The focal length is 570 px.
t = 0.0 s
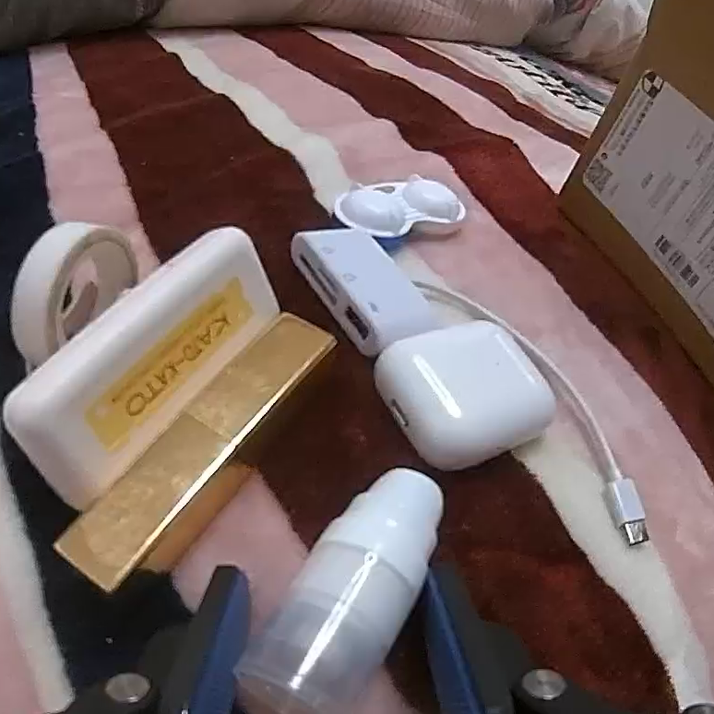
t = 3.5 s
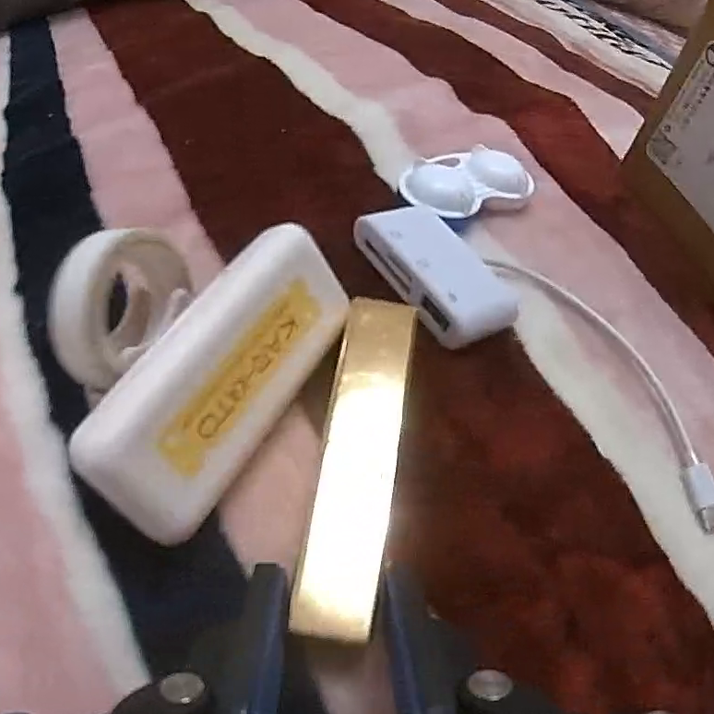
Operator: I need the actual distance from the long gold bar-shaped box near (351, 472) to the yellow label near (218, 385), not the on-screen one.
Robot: 0.036 meters
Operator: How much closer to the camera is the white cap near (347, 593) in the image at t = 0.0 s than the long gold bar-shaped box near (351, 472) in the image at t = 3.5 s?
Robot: 0.021 meters
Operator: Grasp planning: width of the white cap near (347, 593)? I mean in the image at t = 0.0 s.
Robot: 0.024 meters
